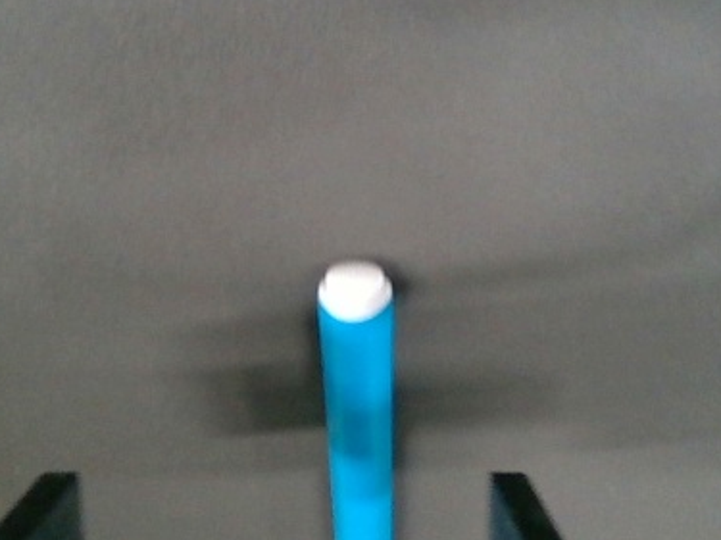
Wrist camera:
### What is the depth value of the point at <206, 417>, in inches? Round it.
Its depth is about 7 inches.

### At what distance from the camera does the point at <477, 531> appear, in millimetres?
The camera is 195 millimetres from the point at <477, 531>.

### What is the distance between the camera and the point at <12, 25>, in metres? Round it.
Estimated at 0.13 metres.

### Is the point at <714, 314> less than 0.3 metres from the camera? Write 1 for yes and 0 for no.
1

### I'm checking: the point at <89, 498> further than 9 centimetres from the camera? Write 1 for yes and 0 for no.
1

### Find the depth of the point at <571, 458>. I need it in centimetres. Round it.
Looks like 18 centimetres.

